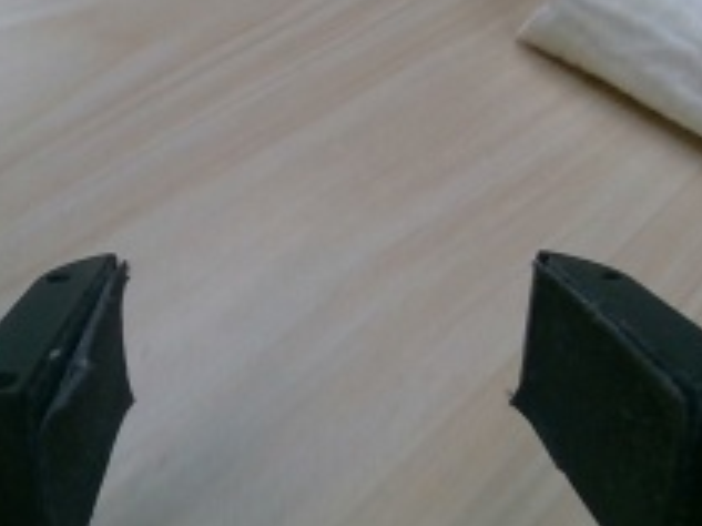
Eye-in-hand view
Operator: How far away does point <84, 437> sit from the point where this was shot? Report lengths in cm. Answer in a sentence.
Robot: The camera sees point <84, 437> at a depth of 8.0 centimeters.
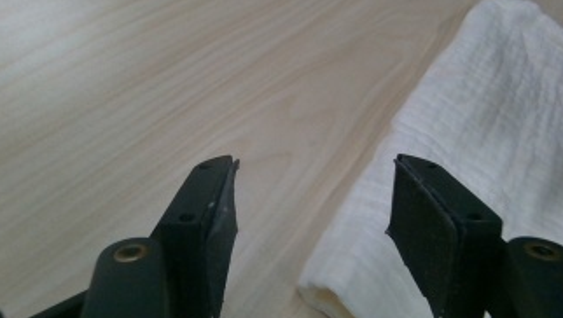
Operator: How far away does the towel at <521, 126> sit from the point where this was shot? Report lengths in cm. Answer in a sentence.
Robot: The camera sees the towel at <521, 126> at a depth of 23.0 centimeters.
